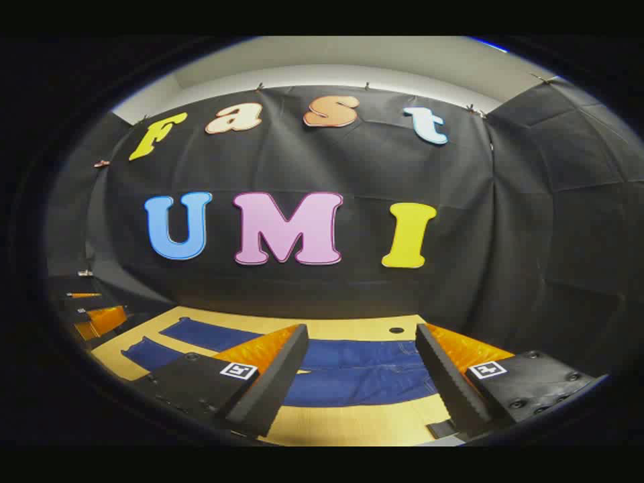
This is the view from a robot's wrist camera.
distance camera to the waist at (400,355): 49.3 cm
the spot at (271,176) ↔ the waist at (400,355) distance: 78.1 cm
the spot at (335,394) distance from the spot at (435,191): 81.3 cm
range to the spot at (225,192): 64.3 cm
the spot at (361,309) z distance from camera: 74.3 cm
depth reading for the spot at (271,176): 64.8 cm
